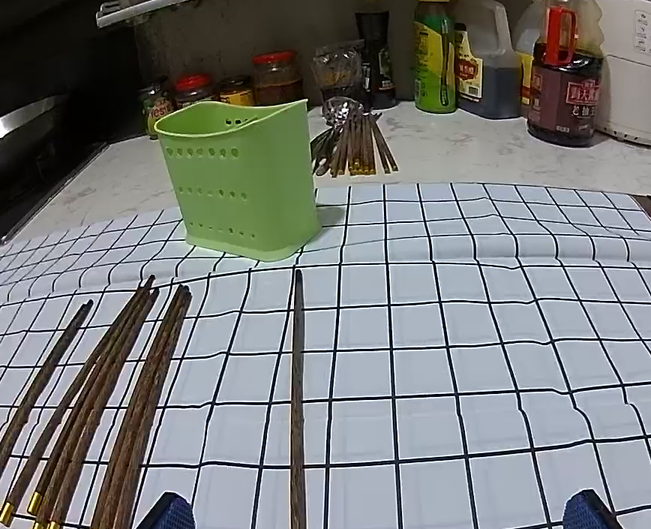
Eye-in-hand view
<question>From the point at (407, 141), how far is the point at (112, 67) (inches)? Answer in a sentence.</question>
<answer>distance from the point at (407, 141) to the point at (112, 67) is roughly 25.6 inches</answer>
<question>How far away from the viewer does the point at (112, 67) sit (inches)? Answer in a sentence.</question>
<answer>The point at (112, 67) appears at a camera distance of 33.5 inches.</answer>
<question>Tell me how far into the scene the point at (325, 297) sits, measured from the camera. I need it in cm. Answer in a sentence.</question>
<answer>In camera coordinates, the point at (325, 297) has a depth of 37.1 centimetres.</answer>
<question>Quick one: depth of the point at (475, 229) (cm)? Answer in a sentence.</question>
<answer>The point at (475, 229) appears at a camera distance of 43.0 centimetres.</answer>
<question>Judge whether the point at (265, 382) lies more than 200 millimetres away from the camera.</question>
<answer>yes</answer>
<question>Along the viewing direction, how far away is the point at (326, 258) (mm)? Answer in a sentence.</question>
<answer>The depth of the point at (326, 258) is 412 millimetres.</answer>
